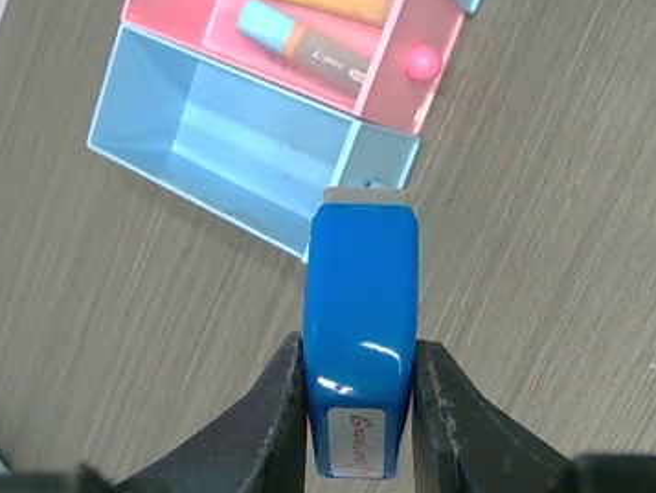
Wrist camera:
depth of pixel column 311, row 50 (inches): 16.5
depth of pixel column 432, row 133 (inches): 15.9
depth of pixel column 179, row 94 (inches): 18.6
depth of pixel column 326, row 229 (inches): 5.4
